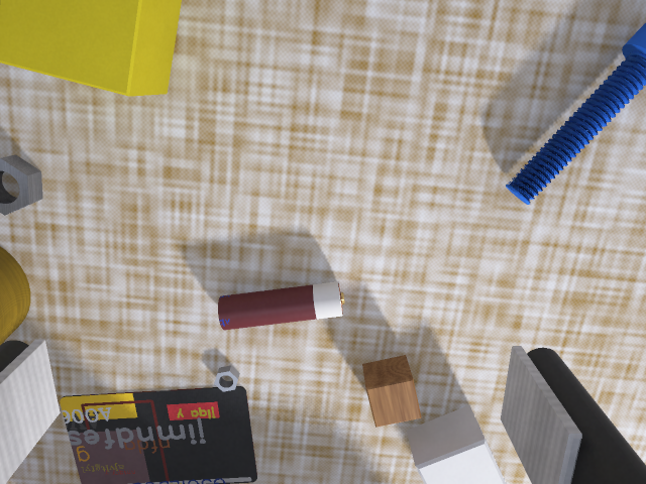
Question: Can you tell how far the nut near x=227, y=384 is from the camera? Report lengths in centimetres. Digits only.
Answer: 22.3

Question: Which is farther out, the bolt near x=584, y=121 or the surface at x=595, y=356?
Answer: surface at x=595, y=356

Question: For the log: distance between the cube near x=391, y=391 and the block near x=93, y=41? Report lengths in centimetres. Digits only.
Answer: 16.4

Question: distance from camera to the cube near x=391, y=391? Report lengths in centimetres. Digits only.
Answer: 20.5

